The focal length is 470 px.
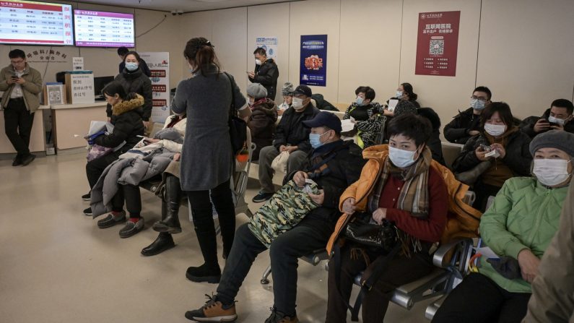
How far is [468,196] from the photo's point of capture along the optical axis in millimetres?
2547

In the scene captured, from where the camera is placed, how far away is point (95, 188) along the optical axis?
13.6ft

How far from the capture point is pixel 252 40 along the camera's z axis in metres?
9.36

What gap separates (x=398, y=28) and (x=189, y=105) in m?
4.88

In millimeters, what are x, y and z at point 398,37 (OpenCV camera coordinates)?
(1648, -1818, 6934)

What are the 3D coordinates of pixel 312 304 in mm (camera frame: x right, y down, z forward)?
(163, 899, 2959)

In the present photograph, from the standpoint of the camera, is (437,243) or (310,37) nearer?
(437,243)

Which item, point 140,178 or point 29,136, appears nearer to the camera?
point 140,178

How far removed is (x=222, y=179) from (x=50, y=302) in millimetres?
1332

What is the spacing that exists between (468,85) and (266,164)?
3.11 meters

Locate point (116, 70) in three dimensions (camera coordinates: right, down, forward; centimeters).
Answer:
(-360, -192, 995)

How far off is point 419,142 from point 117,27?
886cm

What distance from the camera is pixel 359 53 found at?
7496mm

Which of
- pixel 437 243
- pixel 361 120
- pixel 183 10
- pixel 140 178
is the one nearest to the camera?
pixel 437 243

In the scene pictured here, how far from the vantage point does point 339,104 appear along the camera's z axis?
7863 millimetres

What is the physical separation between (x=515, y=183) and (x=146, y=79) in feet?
16.3

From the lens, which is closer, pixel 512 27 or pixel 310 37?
pixel 512 27

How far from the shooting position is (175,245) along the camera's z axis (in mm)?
3891

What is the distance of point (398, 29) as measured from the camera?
6.93 metres

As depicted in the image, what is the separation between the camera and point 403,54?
6.91 meters

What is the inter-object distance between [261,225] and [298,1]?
21.3 ft

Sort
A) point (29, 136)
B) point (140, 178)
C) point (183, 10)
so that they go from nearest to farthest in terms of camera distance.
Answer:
point (140, 178)
point (29, 136)
point (183, 10)

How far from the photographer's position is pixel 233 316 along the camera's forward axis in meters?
2.72
